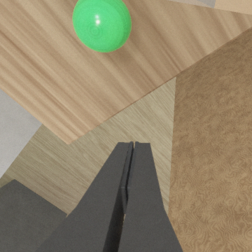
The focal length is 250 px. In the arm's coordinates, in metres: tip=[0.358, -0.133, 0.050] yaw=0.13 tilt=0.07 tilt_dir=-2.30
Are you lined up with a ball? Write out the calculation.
Ball: at (102, 24)
Spot straight below the gripper: (154, 68)
Offset right in the image ≈ -0.028 m
Offset up in the image ≈ 0.046 m
Image right, in the arm's axes = (cos(yaw), sin(yaw)) = (cos(0.13), sin(0.13)) = (0.992, 0.130)
Image up, in the arm's axes = (-sin(yaw), cos(yaw)) = (-0.130, 0.992)
Move = offset right * image right + offset up * image up = -0.028 * (0.992, 0.130) + 0.046 * (-0.130, 0.992) = (-0.034, 0.042) m
New position = tip + move = (0.358, -0.133) + (-0.034, 0.042) = (0.324, -0.091) m
Distance to move = sqrt((-0.034)^2 + 0.042^2) = 0.054 m
Lined up (within 0.02 m)? 0.054 >= 0.02, so no
